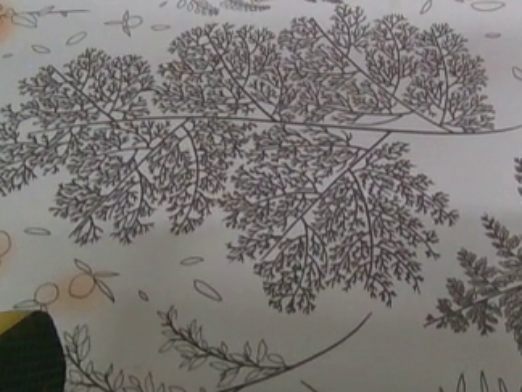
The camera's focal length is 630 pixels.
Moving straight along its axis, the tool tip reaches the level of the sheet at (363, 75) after 116 millimetres.
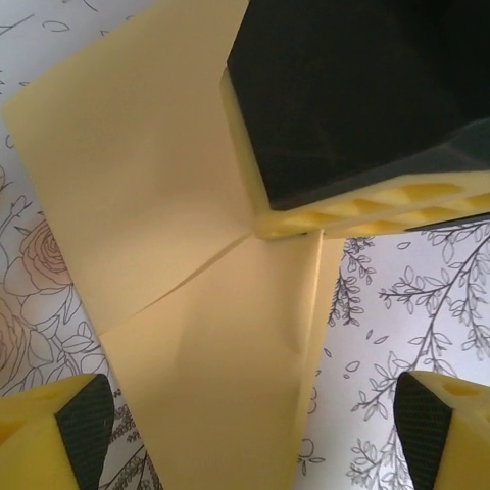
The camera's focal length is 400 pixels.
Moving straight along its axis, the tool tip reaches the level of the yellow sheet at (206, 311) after 42 millimetres.
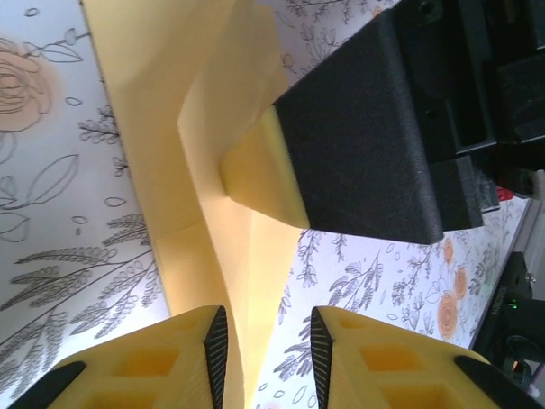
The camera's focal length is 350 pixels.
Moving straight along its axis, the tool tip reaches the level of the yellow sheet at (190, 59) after 92 millimetres.
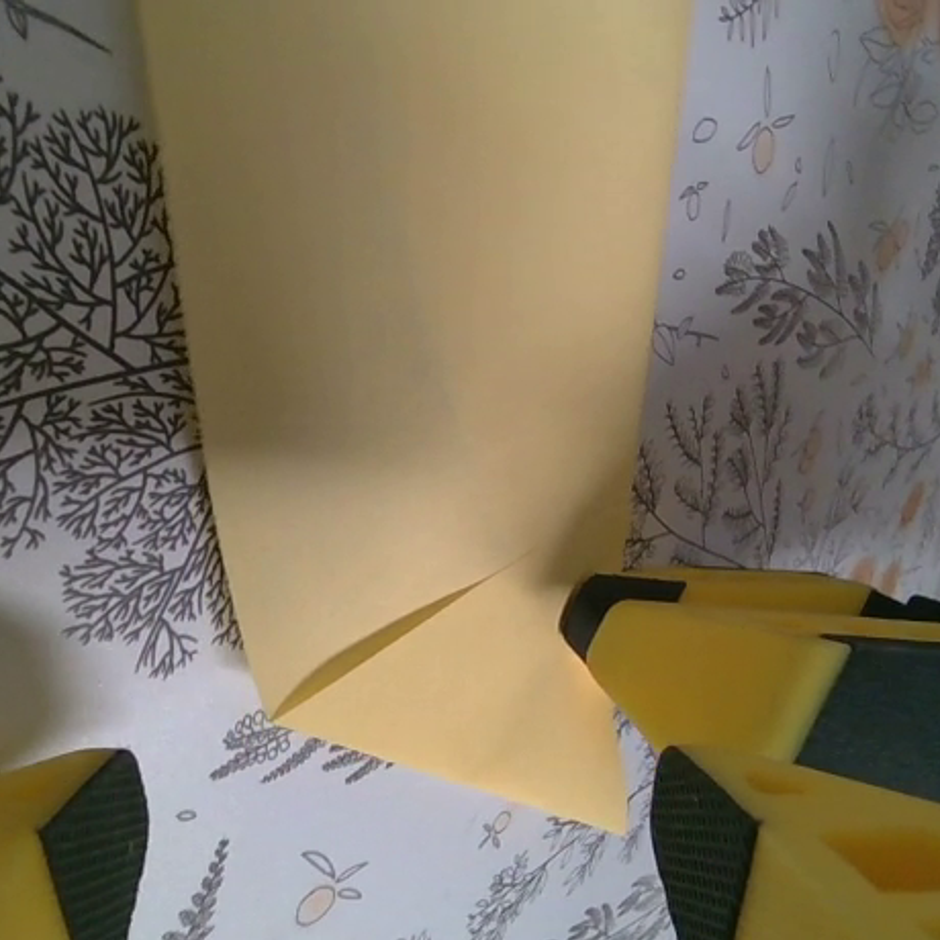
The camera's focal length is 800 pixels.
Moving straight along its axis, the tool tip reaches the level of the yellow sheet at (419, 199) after 51 millimetres.
